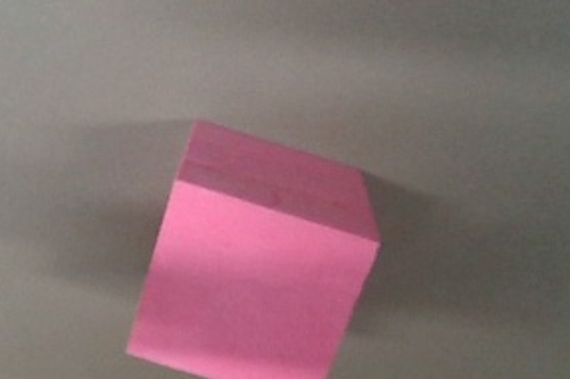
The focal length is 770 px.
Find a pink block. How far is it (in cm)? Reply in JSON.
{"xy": [265, 249], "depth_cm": 21.7}
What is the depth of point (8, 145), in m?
0.274
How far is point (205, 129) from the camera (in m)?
0.259
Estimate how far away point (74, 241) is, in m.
0.285
